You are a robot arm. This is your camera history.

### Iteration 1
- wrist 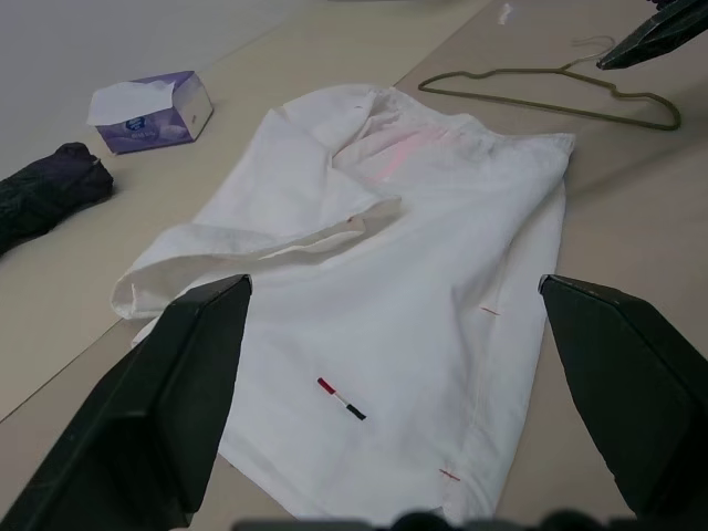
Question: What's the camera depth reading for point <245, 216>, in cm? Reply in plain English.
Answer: Estimated at 36.4 cm.

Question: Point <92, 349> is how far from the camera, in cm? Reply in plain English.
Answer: It's about 31.3 cm away.

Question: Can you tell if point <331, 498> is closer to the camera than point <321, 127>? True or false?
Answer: True

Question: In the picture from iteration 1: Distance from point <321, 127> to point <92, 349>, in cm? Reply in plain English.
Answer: ~27.8 cm


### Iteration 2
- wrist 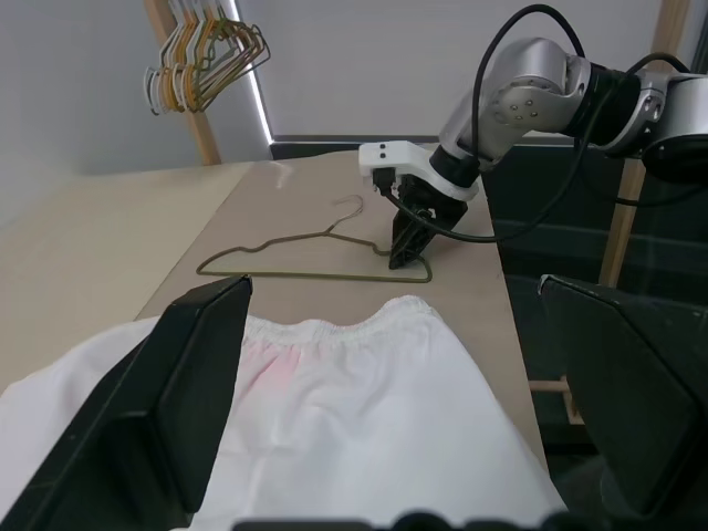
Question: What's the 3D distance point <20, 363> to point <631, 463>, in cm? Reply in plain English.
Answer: Roughly 52.3 cm in a straight line.

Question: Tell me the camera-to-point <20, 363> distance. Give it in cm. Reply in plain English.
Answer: 42.9 cm, roughly.


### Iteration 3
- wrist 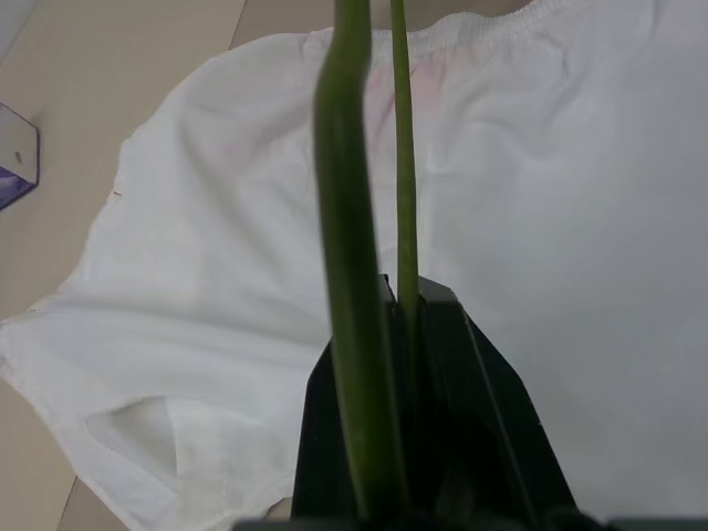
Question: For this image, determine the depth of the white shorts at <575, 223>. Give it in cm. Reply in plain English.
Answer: It's about 20.3 cm away.

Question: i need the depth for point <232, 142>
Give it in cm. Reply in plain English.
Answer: Looks like 27.9 cm.

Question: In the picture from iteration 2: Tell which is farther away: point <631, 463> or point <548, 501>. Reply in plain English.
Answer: The farther one is point <548, 501>.


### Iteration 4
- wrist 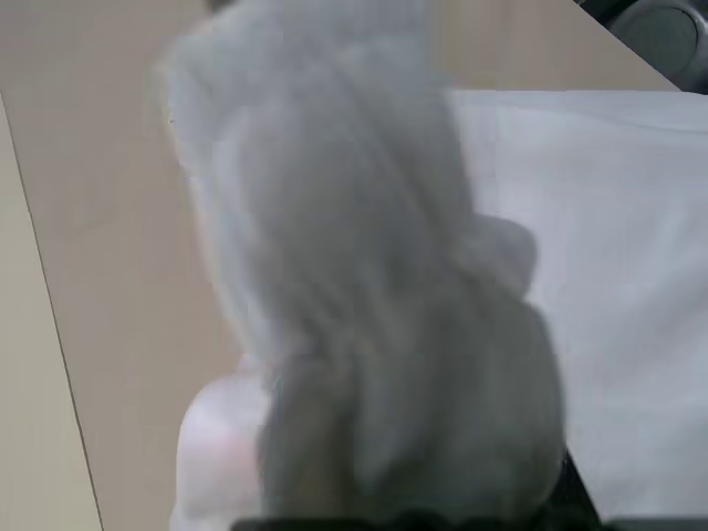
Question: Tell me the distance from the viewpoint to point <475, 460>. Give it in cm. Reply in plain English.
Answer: The camera is 7.8 cm from point <475, 460>.

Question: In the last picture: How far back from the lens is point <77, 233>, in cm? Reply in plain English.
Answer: I'd say 30.0 cm.

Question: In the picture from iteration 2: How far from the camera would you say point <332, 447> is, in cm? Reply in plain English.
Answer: Close to 28.8 cm.

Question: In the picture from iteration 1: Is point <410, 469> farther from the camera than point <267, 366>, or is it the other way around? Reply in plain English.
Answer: Point <267, 366> is deeper.

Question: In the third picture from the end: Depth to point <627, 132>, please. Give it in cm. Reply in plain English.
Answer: The camera is 34.3 cm from point <627, 132>.

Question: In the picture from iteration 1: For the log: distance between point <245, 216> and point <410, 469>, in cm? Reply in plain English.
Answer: ~24.3 cm

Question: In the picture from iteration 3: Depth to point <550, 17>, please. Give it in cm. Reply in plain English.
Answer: The camera is 23.9 cm from point <550, 17>.

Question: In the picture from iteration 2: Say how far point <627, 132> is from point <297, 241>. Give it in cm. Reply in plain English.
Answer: About 35.5 cm.

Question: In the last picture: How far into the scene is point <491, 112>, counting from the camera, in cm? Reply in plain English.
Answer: The camera is 20.5 cm from point <491, 112>.

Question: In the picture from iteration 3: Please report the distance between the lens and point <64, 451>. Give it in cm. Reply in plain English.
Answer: Roughly 26.6 cm from the viewpoint.

